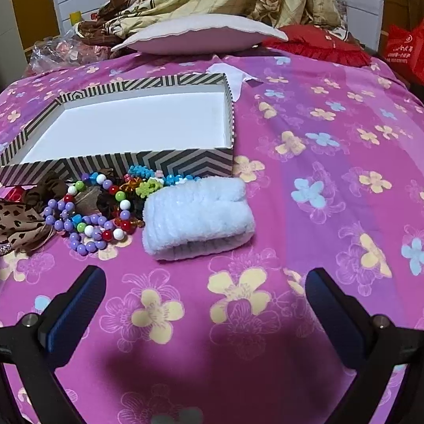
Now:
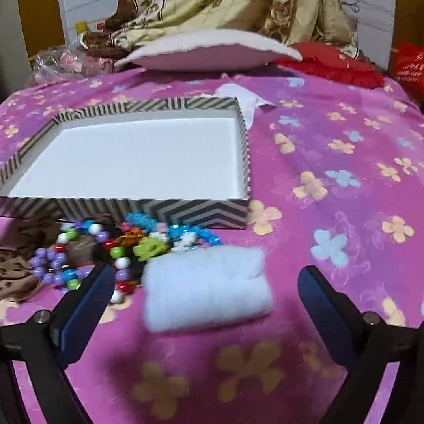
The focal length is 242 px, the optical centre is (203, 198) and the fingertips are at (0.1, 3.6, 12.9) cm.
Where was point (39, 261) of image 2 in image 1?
[51, 210]
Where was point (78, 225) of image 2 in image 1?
[86, 177]
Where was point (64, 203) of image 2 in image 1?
[72, 162]
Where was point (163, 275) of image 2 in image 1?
[160, 202]
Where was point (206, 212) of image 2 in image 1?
[196, 160]
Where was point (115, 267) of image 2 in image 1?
[119, 211]
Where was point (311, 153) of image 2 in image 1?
[293, 119]
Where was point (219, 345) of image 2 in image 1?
[210, 271]
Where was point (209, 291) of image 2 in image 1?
[198, 211]
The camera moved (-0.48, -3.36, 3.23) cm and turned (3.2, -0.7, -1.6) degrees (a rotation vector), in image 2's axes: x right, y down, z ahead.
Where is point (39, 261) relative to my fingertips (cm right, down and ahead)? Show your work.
In image 1: (51, 210)
Lens distortion: too large to triangulate
Depth ~ 15.8 cm
Right of the camera ~ -13.3 cm
Down from the camera ~ 5.1 cm
Offset = (right, down, depth) - fingertips = (-13.3, 5.1, 15.8) - (0.1, 3.6, 12.9) = (-13.4, 1.5, 2.9) cm
If I closed now, would that point be between the fingertips? no
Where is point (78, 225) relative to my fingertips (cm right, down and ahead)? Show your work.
In image 1: (86, 177)
Lens distortion: too large to triangulate
Depth ~ 18.1 cm
Right of the camera ~ -10.4 cm
Down from the camera ~ 2.2 cm
Offset = (right, down, depth) - fingertips = (-10.4, 2.2, 18.1) - (0.1, 3.6, 12.9) = (-10.5, -1.4, 5.2) cm
If I closed now, would that point be between the fingertips? no
